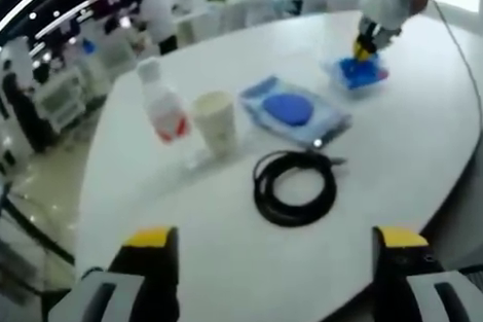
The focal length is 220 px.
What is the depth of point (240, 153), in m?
0.341
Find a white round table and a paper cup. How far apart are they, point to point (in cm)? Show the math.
White round table: pixel (416, 154), depth: about 28.5 cm
Paper cup: pixel (217, 122), depth: about 30.3 cm
Difference across the image: about 30.5 cm
Depth difference = 30.3 - 28.5 = 1.8 cm
Distance = sqrt(difference across the image^2 + depth difference^2) = sqrt(30.5^2 + 1.8^2) = 30.6 cm
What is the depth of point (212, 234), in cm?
23.8
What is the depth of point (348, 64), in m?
0.423
